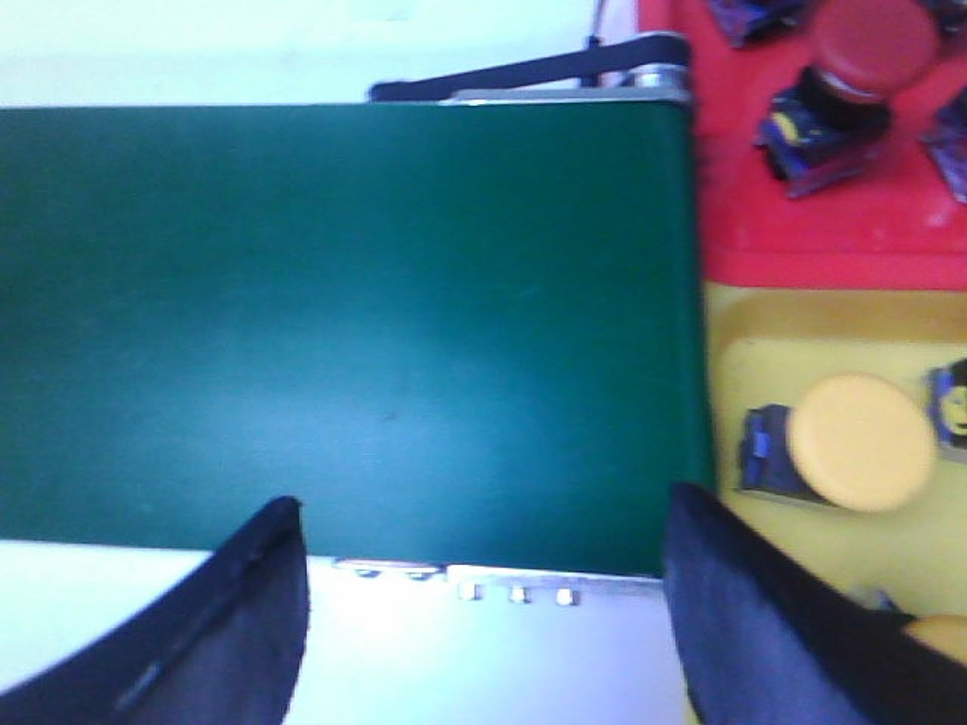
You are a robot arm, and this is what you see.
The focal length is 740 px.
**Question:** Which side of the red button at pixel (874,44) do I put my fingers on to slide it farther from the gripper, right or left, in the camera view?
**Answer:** left

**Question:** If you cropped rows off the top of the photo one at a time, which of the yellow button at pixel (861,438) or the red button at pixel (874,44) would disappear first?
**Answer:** the red button

